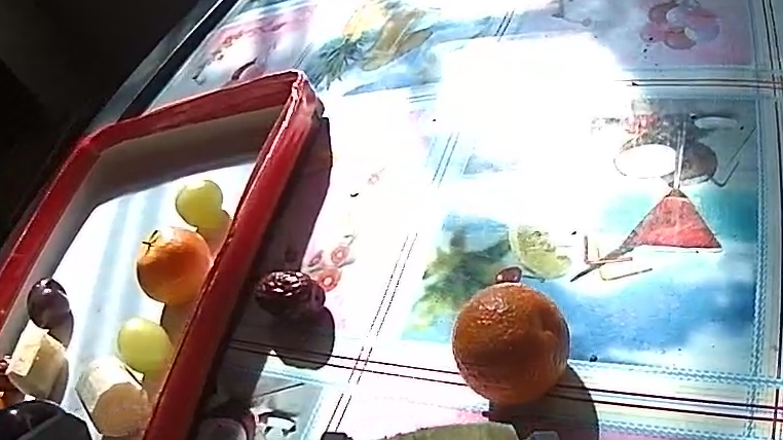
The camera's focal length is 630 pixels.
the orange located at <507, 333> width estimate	3.4 centimeters.
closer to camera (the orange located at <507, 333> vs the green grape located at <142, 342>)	The orange.
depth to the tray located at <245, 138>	34.5 centimeters.
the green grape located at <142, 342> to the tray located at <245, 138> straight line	14.6 centimeters.
